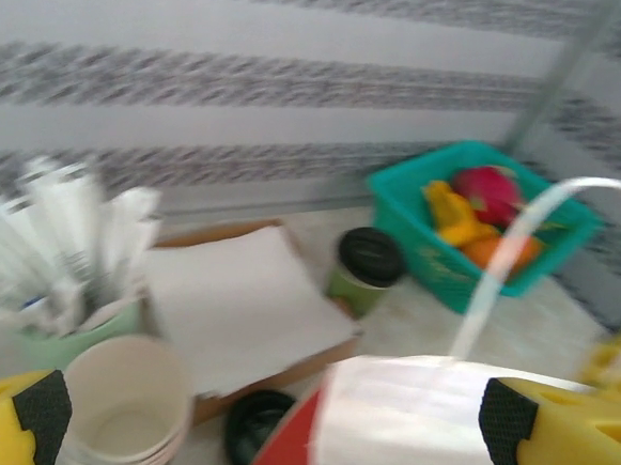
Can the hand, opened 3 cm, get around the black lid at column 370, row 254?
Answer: No
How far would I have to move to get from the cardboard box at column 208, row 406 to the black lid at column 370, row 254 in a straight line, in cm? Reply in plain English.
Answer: 24.1 cm or so.
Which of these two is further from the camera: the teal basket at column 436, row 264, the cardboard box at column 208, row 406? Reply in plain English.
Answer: The teal basket is deeper.
